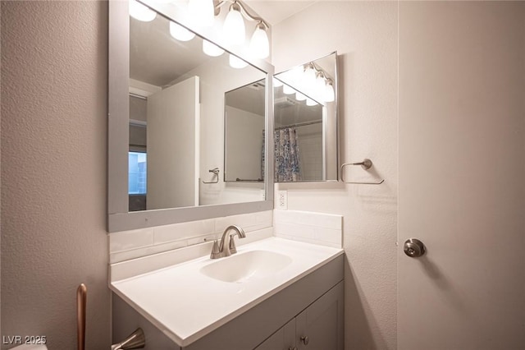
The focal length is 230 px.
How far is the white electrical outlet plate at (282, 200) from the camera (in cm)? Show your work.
Edges: (281, 190), (281, 209)
Real size ≈ 12.5 cm
Apparent size = 209 − 190 = 19 px
Distance = focal length × real size ÷ apparent size = 230 × 12.5 ÷ 19 = 151.3 cm
